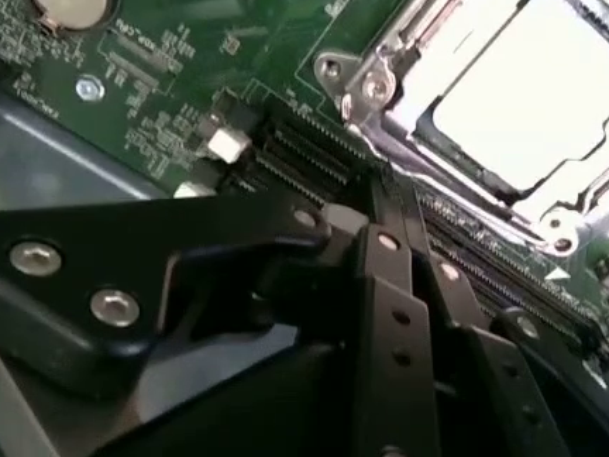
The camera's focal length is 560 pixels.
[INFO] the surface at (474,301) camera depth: 0.119 m
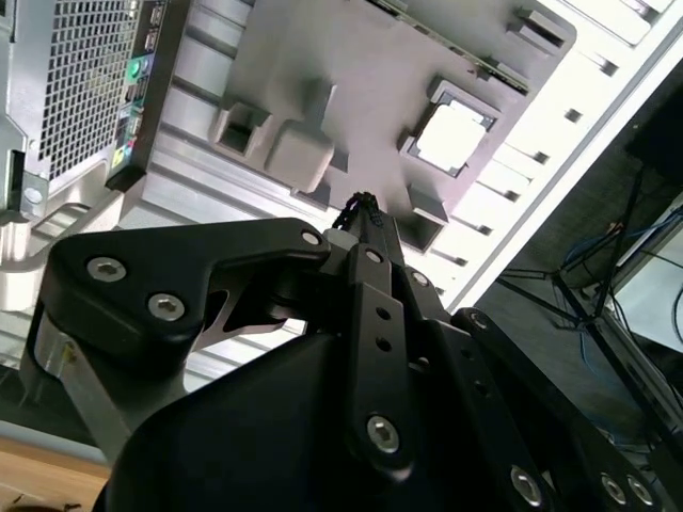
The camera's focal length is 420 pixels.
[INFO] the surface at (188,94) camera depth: 0.337 m
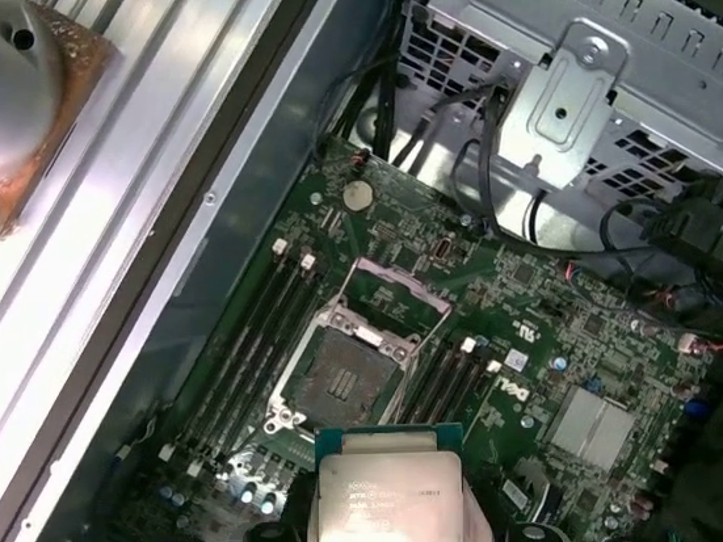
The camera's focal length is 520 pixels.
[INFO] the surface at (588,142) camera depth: 0.273 m
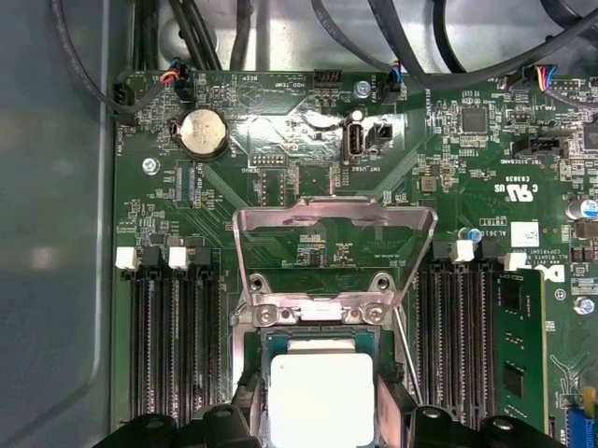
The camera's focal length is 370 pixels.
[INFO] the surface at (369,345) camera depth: 0.154 m
